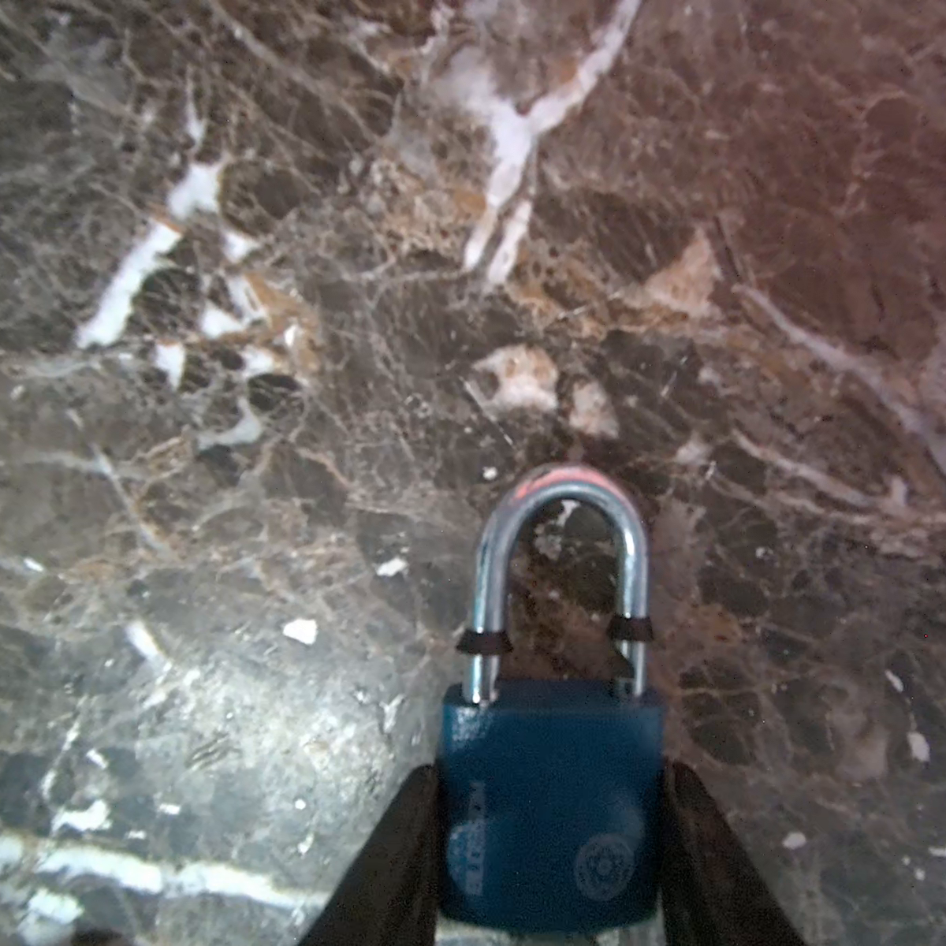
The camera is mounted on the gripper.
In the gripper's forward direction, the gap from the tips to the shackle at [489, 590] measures 0.3 inches.
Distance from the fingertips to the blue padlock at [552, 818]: 0.4 inches.
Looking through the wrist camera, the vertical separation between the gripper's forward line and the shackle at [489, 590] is 1.4 inches up.
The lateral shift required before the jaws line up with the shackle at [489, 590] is 0.3 inches to the left.
